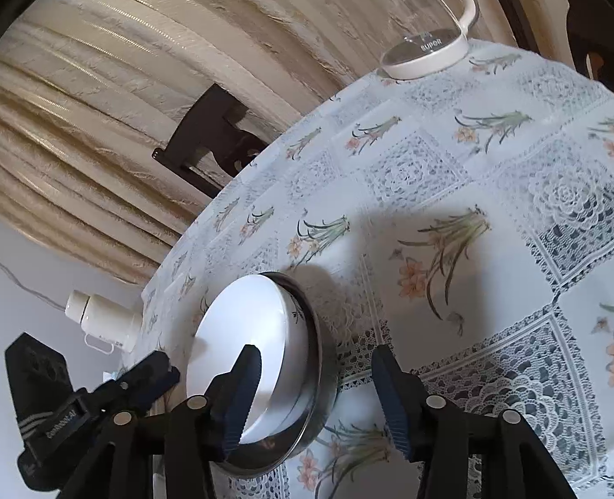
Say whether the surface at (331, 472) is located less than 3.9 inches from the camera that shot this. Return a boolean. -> False
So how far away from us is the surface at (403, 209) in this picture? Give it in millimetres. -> 202 millimetres.
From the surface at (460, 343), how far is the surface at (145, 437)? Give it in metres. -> 0.152 metres.
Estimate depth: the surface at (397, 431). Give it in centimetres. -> 6.7 centimetres.
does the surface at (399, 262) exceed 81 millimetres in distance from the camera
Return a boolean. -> True
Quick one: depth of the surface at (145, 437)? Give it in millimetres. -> 58 millimetres.
